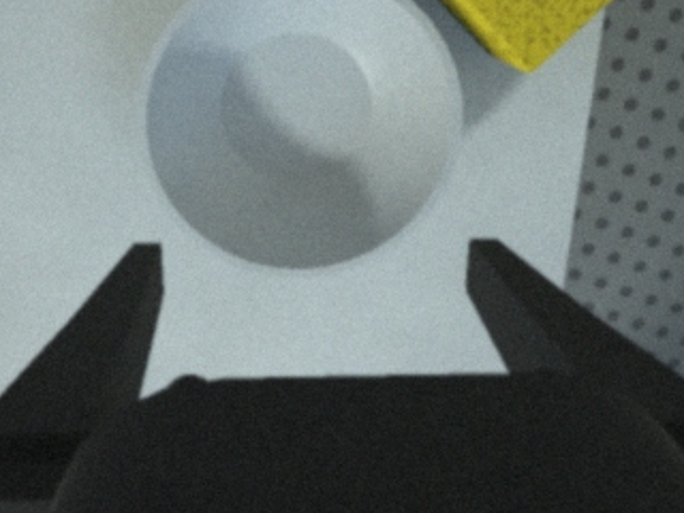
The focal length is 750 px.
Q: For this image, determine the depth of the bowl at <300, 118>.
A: around 0.242 m
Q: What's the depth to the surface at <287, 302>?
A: around 0.272 m
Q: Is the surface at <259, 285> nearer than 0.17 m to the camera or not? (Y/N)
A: N
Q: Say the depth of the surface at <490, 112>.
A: around 0.252 m
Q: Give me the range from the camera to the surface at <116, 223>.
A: around 0.254 m
